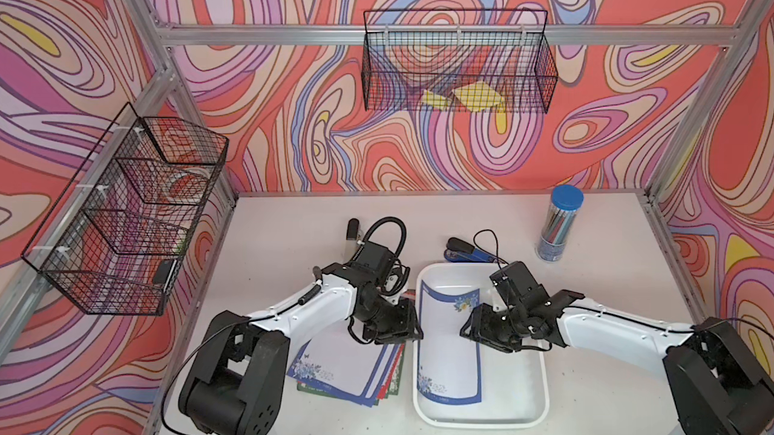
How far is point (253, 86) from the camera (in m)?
1.02
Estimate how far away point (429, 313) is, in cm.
98.2
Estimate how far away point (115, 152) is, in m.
0.76
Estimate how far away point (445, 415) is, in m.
0.86
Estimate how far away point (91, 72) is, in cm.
75.4
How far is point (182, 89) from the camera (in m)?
0.98
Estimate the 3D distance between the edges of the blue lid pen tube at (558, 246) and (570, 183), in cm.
15.3
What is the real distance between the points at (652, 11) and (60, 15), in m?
1.06
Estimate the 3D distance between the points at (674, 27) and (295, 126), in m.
0.88
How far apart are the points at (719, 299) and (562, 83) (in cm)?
60.9
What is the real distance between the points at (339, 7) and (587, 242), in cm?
79.0
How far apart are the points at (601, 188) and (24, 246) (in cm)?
125.9
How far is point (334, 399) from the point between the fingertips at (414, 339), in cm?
19.3
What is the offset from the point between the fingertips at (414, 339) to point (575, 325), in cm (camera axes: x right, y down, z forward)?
23.0, -8.2, -26.9
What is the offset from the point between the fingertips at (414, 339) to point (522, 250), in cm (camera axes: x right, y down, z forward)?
26.3, -17.1, 20.8
